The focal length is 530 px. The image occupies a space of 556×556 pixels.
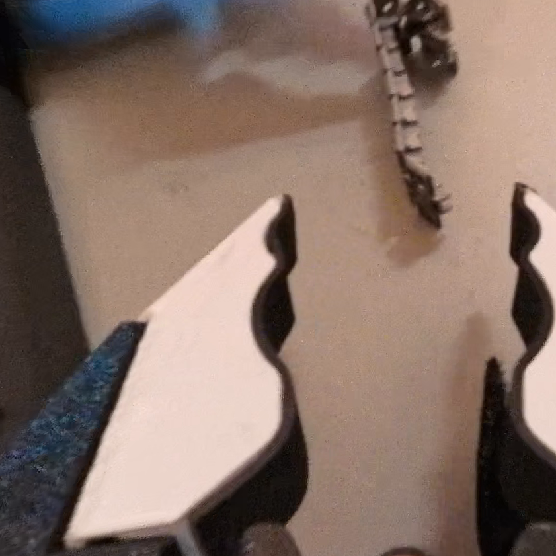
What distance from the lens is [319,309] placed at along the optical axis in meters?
0.20

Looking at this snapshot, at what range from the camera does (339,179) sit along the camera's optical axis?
222 mm

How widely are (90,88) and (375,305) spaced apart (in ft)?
0.65

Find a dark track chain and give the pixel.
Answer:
(412, 110)

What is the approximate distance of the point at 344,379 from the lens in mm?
192

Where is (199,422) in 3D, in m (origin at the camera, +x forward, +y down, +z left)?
(0.079, 0.020, 0.010)

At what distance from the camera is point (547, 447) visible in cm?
6.4

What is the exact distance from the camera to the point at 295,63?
254 millimetres

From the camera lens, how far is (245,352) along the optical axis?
0.292 ft

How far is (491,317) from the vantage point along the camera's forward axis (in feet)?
0.58

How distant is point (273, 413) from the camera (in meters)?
0.08

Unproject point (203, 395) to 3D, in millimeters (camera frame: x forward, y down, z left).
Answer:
(83, 17, 10)
